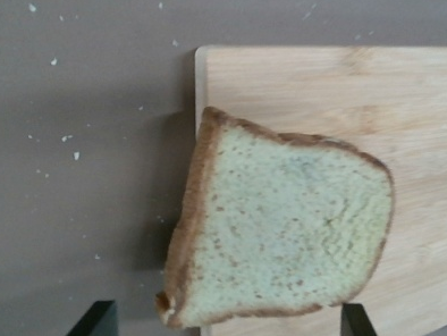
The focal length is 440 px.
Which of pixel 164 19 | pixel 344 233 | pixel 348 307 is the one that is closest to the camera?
pixel 348 307

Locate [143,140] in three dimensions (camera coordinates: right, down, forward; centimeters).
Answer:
(-4.1, -1.5, 23.2)

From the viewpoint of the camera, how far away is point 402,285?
1.083 ft

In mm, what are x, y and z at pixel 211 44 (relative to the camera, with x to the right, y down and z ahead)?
(-6, -66, 232)

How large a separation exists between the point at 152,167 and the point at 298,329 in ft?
0.499

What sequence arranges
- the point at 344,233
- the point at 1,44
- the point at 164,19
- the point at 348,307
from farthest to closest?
the point at 344,233 > the point at 164,19 > the point at 1,44 > the point at 348,307

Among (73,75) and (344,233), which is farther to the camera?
(344,233)

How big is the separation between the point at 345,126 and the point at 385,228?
7.3 cm

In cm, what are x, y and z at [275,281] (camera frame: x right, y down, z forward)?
(3.1, 6.5, 25.3)

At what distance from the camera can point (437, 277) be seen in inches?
13.63

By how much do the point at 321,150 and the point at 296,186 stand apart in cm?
2.5

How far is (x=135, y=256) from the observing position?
0.815 ft

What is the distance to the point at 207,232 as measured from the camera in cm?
22.4

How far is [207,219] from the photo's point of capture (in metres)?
0.223

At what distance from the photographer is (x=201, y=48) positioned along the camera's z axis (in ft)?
0.742

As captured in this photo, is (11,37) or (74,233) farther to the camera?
(74,233)

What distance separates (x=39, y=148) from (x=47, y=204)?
0.093 ft

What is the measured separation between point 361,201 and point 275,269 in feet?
0.222

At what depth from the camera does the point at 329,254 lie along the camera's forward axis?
265mm

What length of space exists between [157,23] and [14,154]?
0.091 metres

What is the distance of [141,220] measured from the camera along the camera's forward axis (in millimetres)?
244

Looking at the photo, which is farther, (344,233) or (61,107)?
(344,233)

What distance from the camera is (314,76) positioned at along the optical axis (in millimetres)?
247
